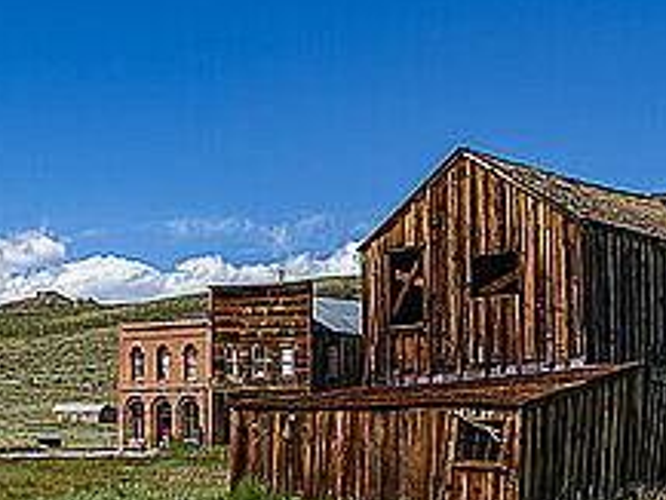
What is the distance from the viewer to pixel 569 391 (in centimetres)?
1862

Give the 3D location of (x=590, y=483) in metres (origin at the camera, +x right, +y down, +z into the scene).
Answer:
(3.93, 3.66, 19.13)

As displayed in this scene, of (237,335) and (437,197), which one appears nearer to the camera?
(437,197)

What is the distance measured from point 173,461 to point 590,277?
2307 cm

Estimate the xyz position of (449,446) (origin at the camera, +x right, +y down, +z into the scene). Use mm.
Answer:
(1725, 3012, 18342)

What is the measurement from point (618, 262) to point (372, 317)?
4.74 metres

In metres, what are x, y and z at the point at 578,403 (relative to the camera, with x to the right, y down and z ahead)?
(3.73, 2.41, 19.11)

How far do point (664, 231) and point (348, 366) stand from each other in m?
26.3

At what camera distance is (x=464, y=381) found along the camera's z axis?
22470mm

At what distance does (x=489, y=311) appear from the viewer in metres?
22.7

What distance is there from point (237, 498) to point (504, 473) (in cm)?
500

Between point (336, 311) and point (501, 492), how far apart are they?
3394 cm

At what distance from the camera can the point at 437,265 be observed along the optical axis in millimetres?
23470

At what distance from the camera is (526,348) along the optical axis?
22039 mm

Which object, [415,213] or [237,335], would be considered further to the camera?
[237,335]

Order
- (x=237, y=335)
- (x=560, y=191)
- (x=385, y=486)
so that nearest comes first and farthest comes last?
(x=385, y=486) < (x=560, y=191) < (x=237, y=335)

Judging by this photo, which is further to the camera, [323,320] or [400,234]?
[323,320]

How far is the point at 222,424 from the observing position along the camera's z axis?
5121 centimetres

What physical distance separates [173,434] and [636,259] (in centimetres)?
3353

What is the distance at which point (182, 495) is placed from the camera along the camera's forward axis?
23.5m

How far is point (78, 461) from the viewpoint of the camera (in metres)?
40.5

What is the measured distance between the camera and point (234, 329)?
48771 millimetres

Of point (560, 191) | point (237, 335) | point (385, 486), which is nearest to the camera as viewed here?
point (385, 486)
